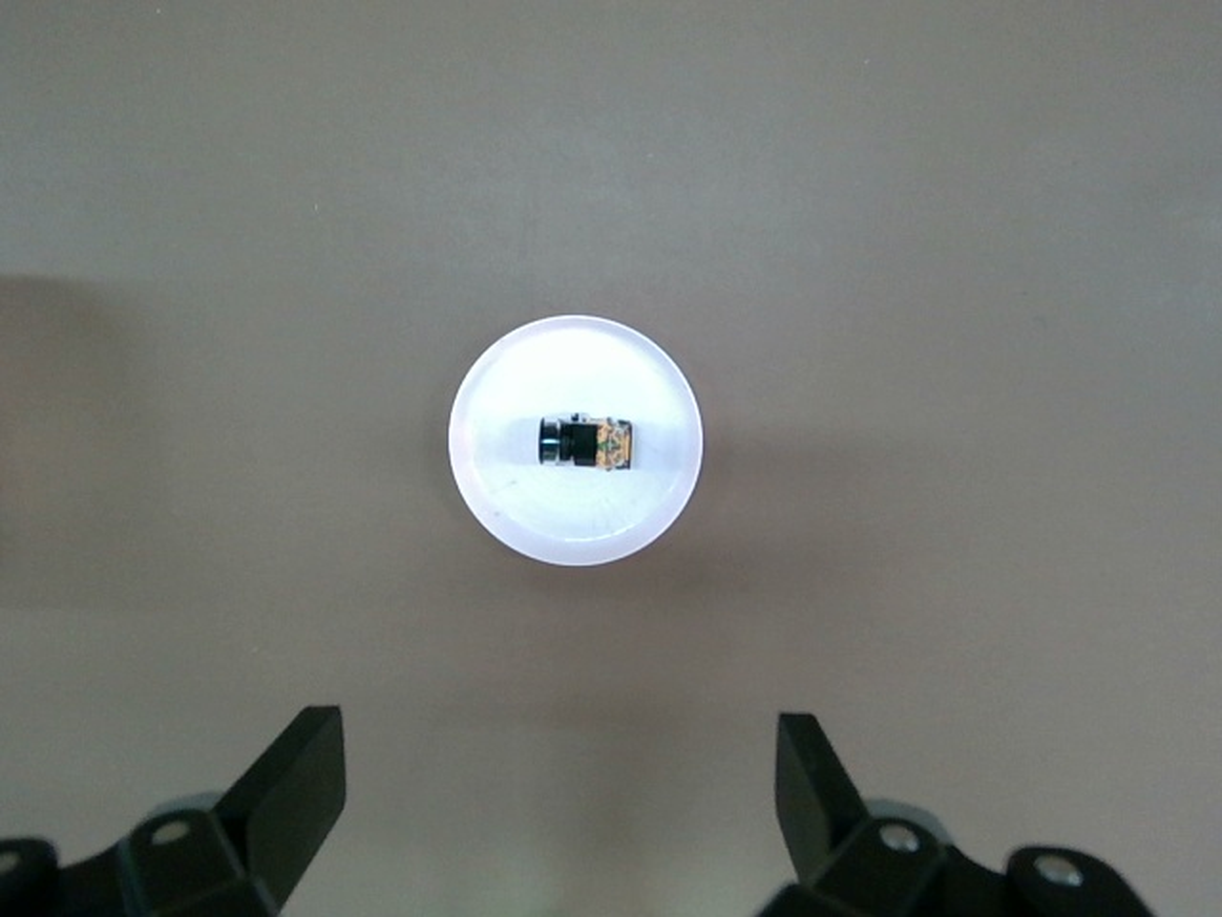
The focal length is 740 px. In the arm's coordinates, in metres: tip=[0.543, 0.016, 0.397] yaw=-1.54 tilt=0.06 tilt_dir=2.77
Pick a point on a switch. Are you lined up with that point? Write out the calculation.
Switch: pixel (587, 444)
Going straight down, the gripper lands at: (607, 456)
Offset right in the image ≈ -0.015 m
Offset up in the image ≈ 0.009 m
Image right, in the arm's axes = (cos(yaw), sin(yaw)) = (cos(-1.54), sin(-1.54)) = (0.031, -1.000)
Image up, in the arm's axes = (-sin(yaw), cos(yaw)) = (1.000, 0.031)
Move = offset right × image right + offset up × image up = -0.015 × (0.031, -1.000) + 0.009 × (1.000, 0.031) = (0.009, 0.015) m
Target = tip + move = (0.543, 0.016) + (0.009, 0.015) = (0.552, 0.031) m
Length of the move = √(0.009² + 0.015²) = 0.017 m
Lined up (within 0.02 m)? 0.017 < 0.02, so yes
